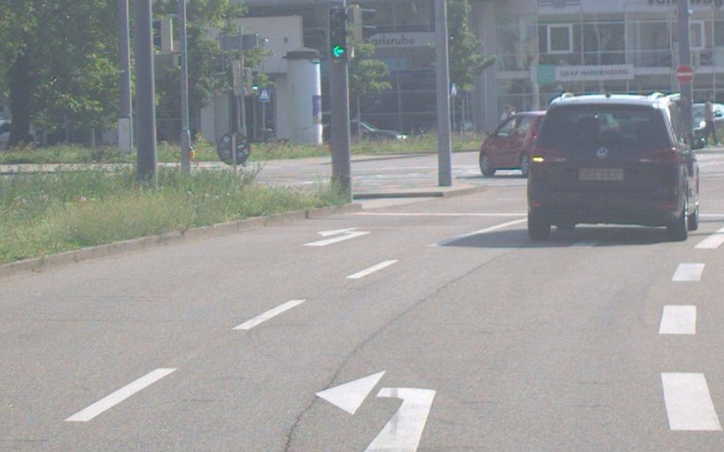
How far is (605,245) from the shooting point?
104 ft

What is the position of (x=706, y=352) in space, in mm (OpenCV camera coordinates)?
(2218, 812, 18544)

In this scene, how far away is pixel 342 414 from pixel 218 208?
19523 mm

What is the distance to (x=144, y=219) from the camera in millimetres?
30288

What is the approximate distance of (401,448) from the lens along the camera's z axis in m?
13.1

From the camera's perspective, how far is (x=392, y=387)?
1614cm

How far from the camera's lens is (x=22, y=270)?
83.1ft

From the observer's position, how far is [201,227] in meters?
32.7

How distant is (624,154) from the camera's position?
107ft

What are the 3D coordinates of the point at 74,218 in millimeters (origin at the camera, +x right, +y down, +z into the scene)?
(-3011, -81, 29964)

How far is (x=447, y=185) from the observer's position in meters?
49.9

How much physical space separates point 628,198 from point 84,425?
19.3 metres

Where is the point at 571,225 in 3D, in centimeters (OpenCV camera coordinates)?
(245, -1, 3364)

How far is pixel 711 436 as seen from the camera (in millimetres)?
13858

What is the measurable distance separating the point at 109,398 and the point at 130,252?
551 inches
